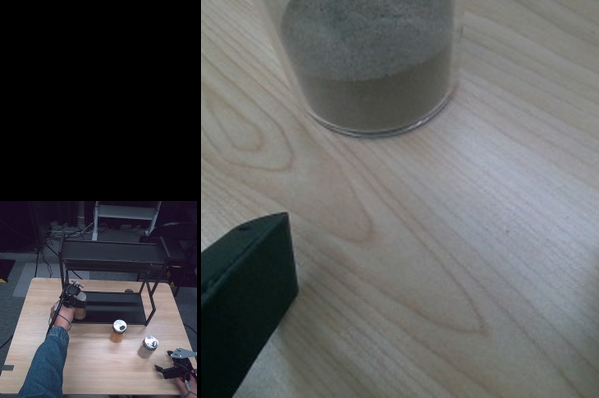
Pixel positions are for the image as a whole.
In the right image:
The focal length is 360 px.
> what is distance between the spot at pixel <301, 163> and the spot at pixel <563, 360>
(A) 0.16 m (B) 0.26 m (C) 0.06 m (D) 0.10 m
D
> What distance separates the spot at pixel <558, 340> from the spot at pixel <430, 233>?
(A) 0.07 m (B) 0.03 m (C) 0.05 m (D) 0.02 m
C
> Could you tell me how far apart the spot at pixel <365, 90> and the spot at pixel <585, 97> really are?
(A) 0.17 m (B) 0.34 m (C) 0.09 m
C
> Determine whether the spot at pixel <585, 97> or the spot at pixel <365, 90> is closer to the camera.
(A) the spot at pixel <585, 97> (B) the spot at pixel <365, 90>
B
